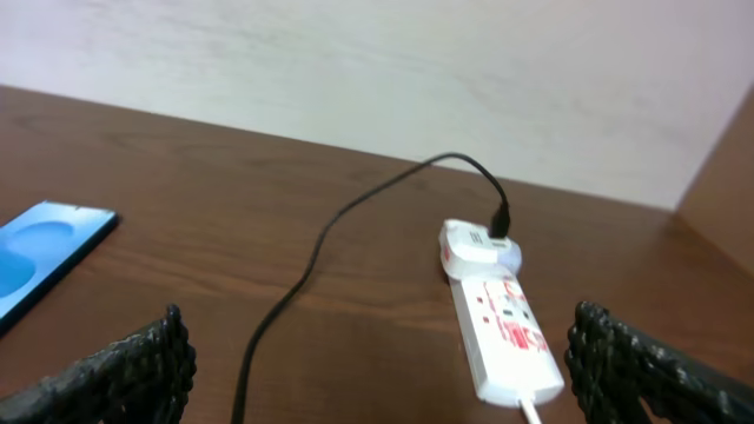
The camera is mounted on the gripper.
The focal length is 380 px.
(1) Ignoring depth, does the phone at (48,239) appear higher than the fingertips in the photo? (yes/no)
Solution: Yes.
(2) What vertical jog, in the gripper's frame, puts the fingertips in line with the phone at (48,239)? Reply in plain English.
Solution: The gripper's vertical error to the phone at (48,239), expressed in its own frame, is 3.5 in down.
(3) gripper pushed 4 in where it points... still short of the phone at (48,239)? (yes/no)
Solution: yes
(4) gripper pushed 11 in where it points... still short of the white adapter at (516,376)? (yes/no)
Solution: no
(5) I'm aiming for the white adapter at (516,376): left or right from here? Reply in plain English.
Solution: Relative to the gripper, the white adapter at (516,376) is on the right.
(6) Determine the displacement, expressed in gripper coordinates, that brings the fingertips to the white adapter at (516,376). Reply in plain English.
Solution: The fingertips will meet the white adapter at (516,376) after a gripper-frame move of 4.0 in to the right, 5.9 in down and 5.0 in forward.
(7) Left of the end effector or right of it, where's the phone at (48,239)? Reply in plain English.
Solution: To bring the tool in line with the phone at (48,239), nudge it left.
